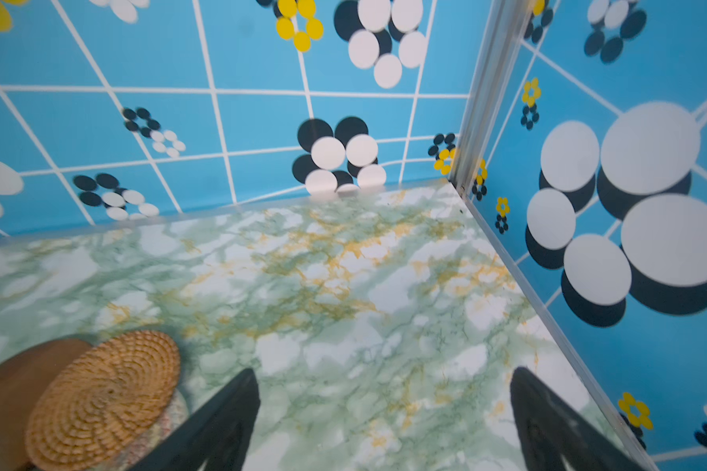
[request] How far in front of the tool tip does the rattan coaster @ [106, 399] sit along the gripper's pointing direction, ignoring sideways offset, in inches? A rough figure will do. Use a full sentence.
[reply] Ignoring sideways offset, the rattan coaster @ [106, 399] is ahead of the fingertips along the gripper's axis by 3in.
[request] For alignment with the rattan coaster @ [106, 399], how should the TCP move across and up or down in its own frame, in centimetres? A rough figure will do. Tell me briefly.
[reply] Go 25cm left and 14cm down.
